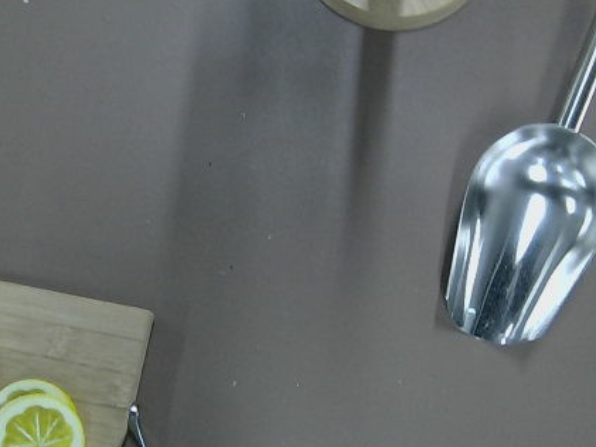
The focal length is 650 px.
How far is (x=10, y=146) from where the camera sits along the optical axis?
46.7 centimetres

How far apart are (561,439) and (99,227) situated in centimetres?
34.8

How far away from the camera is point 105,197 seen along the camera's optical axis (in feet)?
1.515

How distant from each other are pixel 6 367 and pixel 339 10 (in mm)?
343

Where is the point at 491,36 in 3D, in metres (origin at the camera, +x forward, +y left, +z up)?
(0.502, -0.146, 0.141)

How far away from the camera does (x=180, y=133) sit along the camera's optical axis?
1.558 ft

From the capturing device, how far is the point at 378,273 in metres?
0.457

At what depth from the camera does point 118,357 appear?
42.1 centimetres

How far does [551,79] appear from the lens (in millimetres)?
496

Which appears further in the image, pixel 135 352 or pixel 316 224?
pixel 316 224

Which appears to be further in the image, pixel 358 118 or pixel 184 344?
pixel 358 118

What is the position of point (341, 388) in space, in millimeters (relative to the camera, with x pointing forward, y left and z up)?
(438, -30, -112)

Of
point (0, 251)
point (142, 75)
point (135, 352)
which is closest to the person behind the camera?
point (135, 352)

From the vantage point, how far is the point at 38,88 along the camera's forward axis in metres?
0.478

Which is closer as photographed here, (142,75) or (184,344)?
(184,344)

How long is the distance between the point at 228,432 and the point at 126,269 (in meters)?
0.131

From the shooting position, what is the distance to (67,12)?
1.616 ft

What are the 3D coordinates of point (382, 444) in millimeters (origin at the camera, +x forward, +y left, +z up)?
(430, -57, -148)

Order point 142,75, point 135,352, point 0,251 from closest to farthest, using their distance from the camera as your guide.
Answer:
1. point 135,352
2. point 0,251
3. point 142,75

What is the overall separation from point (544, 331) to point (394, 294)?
107 millimetres

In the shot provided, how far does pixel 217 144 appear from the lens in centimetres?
47.4

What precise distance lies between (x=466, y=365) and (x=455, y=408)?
0.030 metres

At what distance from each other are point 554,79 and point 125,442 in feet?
1.317
